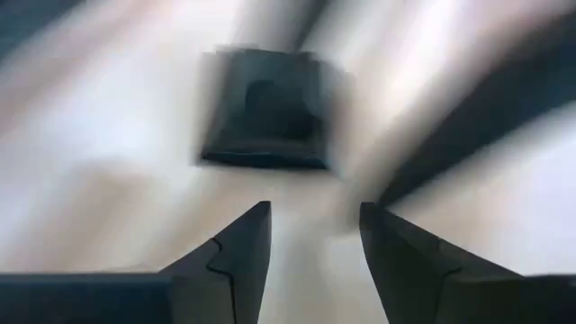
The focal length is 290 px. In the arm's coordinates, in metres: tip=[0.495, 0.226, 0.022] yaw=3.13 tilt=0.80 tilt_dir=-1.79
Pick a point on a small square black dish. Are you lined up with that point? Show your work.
Small square black dish: pixel (238, 143)
Where the gripper would land if lowered vertically: (304, 223)
Gap right in the picture: about -0.030 m
Gap up in the picture: about 0.032 m
Picture right, in the arm's axes = (cos(yaw), sin(yaw)) = (cos(3.13), sin(3.13)) = (-1.000, 0.012)
Picture up, in the arm's axes = (-sin(yaw), cos(yaw)) = (-0.012, -1.000)
Move = gap right * picture right + gap up * picture up = -0.030 * (-1.000, 0.012) + 0.032 * (-0.012, -1.000) = (0.030, -0.032) m
New position = tip + move = (0.495, 0.226) + (0.030, -0.032) = (0.525, 0.194) m
Distance to move = sqrt(0.030^2 + (-0.032)^2) = 0.044 m
Lined up (within 0.02 m)? 0.044 >= 0.02, so no
